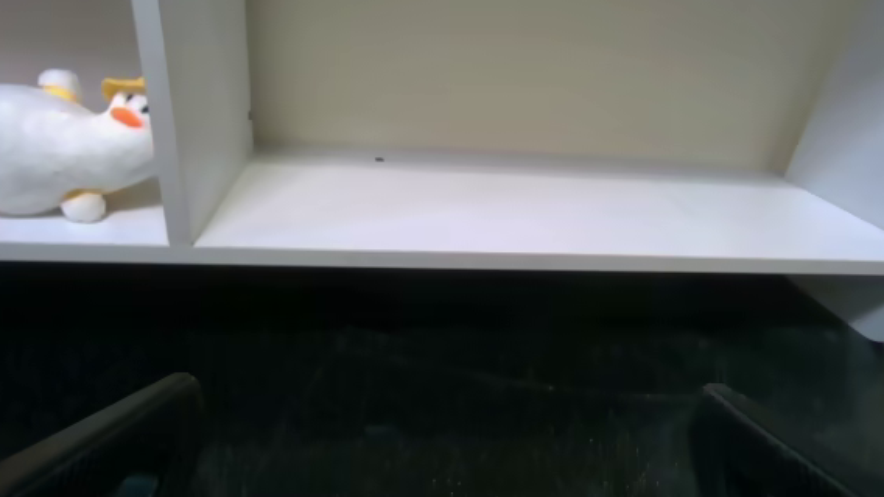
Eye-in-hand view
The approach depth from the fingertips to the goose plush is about 20 cm.
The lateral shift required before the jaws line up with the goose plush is 23 cm to the left.
